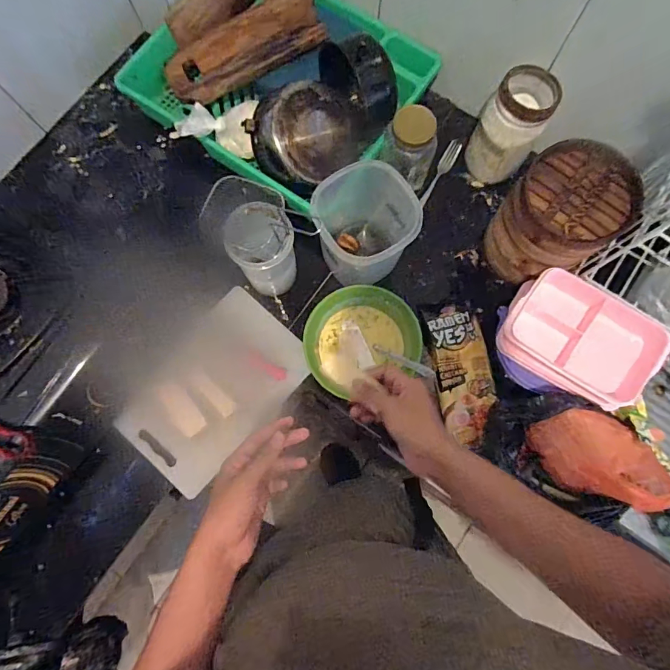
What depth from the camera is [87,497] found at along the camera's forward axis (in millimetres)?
646

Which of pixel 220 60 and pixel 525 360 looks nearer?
pixel 525 360

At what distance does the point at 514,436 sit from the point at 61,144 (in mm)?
928

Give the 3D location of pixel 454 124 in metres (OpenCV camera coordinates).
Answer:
(0.220, -0.384, 0.779)

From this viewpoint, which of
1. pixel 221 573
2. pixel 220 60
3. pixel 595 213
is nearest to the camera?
pixel 221 573

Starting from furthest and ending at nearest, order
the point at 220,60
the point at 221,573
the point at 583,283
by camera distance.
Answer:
the point at 220,60
the point at 583,283
the point at 221,573

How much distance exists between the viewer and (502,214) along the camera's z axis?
631 millimetres

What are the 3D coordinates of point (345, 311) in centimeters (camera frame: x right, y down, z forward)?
(1.7, -3.7, 66.3)

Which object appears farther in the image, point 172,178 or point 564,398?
point 172,178

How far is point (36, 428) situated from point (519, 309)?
0.718 m

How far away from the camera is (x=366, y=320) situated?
2.170ft

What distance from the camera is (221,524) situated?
0.429 meters

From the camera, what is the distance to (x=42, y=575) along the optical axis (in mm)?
612

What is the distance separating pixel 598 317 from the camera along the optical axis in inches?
24.26

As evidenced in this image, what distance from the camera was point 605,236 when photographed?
555 millimetres

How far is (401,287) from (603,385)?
0.339 m

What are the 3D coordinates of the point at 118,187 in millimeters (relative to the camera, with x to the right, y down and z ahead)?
(-386, -262, 762)

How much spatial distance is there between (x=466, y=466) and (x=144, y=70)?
2.743 ft

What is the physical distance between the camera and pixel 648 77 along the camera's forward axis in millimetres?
615

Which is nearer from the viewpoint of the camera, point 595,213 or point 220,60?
point 595,213

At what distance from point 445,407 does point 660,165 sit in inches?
18.81

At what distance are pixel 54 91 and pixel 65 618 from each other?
2.909 ft

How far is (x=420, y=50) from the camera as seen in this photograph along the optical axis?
730 mm
